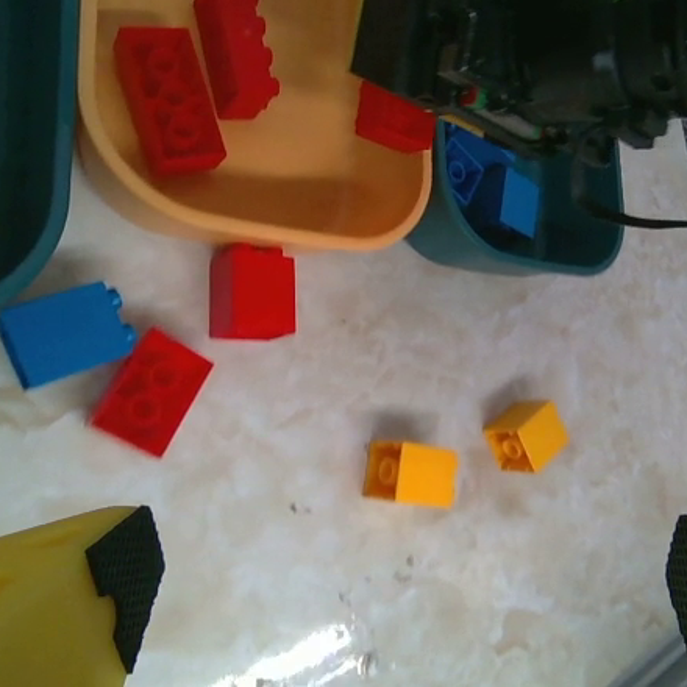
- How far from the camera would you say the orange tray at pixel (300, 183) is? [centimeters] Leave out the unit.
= 34.0
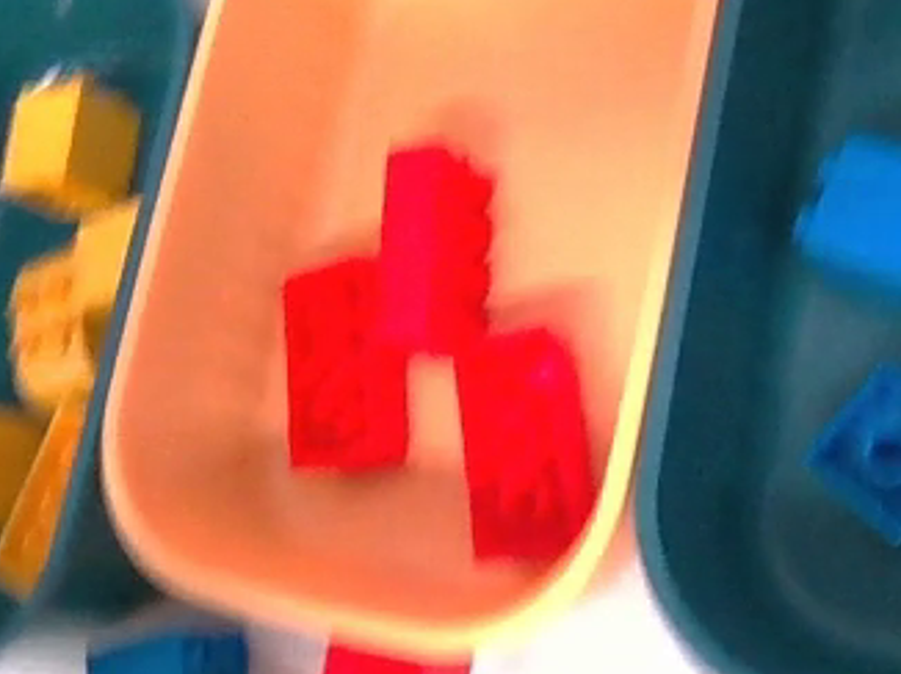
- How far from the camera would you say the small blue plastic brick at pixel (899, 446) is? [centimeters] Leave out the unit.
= 27.4
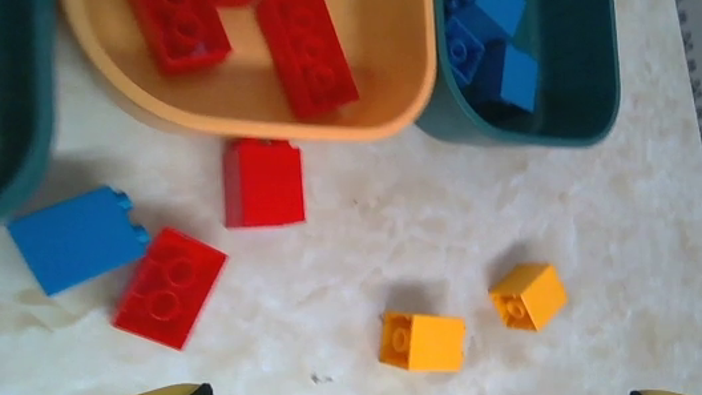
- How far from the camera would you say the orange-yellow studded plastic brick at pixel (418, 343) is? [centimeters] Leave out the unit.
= 29.8
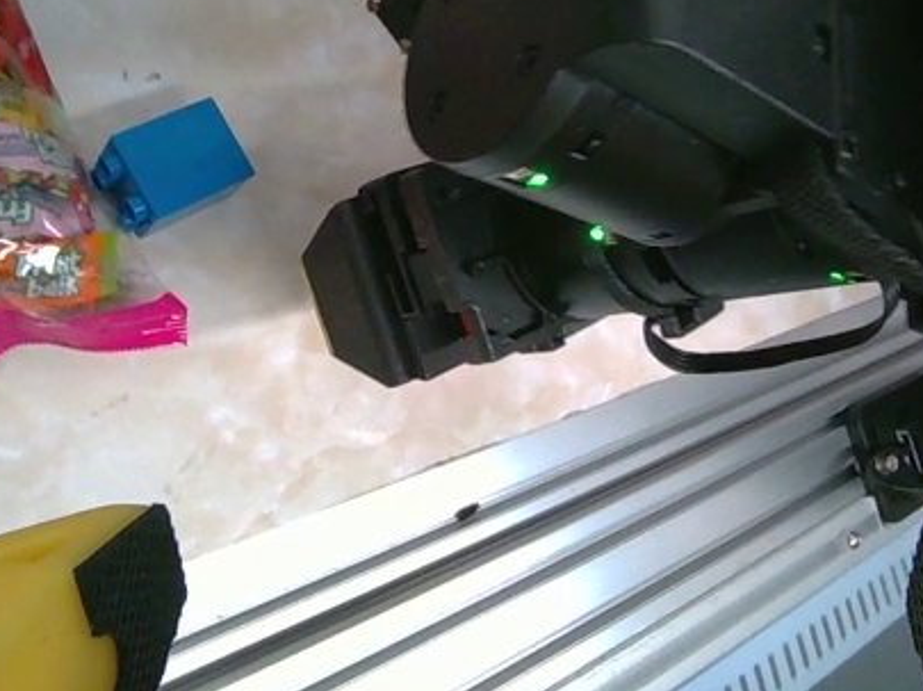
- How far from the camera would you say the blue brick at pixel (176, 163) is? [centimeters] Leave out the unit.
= 30.5
